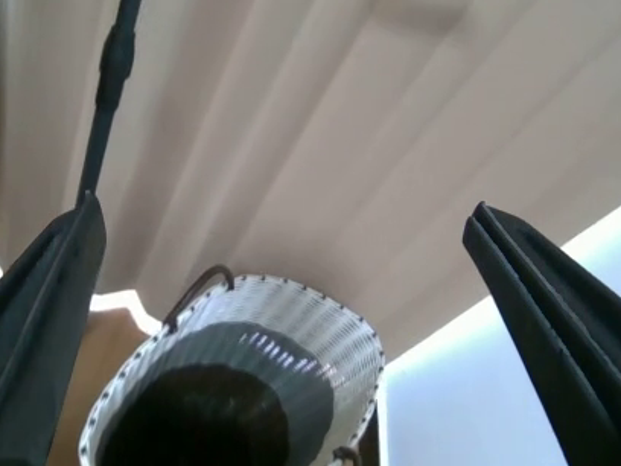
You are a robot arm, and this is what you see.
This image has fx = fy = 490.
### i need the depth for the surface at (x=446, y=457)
102.4 cm

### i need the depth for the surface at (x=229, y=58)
74.1 cm

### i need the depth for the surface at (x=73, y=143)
83.7 cm

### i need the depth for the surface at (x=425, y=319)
120.4 cm

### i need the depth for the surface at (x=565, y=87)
80.1 cm

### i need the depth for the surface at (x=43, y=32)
68.4 cm

